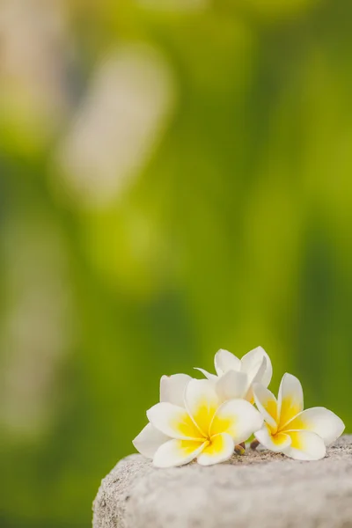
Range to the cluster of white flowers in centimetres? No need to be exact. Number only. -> 59
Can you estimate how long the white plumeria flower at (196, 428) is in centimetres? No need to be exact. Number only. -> 8
